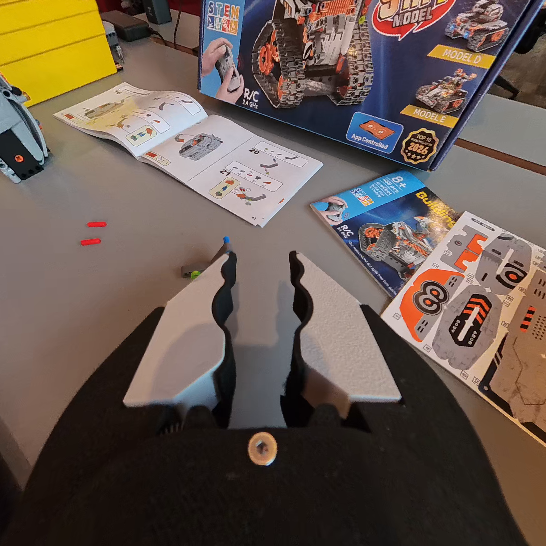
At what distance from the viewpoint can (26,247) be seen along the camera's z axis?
0.22 meters

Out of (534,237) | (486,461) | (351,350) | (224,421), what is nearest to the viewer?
(486,461)

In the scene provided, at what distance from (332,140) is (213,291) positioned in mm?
305

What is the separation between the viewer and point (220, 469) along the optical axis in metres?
0.05

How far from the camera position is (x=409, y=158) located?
25.9 centimetres

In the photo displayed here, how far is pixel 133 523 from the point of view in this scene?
0.04 meters

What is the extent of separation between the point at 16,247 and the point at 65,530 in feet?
0.93

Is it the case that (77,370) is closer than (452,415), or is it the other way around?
(452,415)

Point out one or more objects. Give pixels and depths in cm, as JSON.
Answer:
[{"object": "blue pin", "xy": [227, 241], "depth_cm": 20.2}, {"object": "open instruction booklet", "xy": [201, 152], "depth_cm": 29.5}, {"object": "blue kit box", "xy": [371, 59], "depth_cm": 24.0}, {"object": "sticker sheet", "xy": [483, 316], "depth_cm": 19.4}, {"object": "blue manual", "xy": [384, 233], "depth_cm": 23.8}]

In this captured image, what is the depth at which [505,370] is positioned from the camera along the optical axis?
17.3cm

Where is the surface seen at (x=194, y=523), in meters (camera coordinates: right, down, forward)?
(-0.013, 0.041, 0.040)

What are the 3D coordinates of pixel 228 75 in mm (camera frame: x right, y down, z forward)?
(-56, -250, 316)

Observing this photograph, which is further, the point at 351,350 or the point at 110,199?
the point at 110,199

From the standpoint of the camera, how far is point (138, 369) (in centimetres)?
6.9

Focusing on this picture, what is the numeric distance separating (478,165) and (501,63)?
0.12m

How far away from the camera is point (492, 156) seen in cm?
31.0

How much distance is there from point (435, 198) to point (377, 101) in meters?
0.11

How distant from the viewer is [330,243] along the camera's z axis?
234 millimetres
